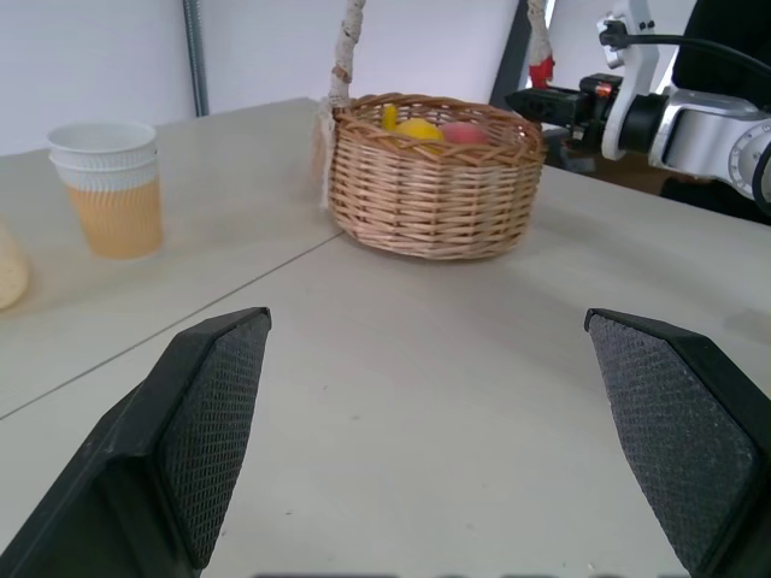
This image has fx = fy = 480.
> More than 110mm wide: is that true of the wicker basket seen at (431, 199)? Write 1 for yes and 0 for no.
1
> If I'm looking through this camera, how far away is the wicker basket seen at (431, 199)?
Roughly 0.386m.
